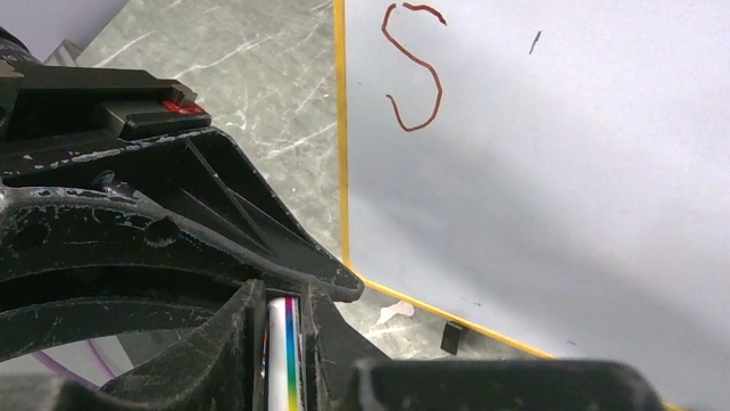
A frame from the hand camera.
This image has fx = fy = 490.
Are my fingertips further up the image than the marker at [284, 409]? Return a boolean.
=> true
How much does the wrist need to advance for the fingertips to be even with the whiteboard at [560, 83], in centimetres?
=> 12.2
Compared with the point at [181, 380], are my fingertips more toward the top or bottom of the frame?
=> top
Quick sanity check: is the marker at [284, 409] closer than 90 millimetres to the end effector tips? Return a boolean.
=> true
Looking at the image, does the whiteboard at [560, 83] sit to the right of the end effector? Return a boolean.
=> true
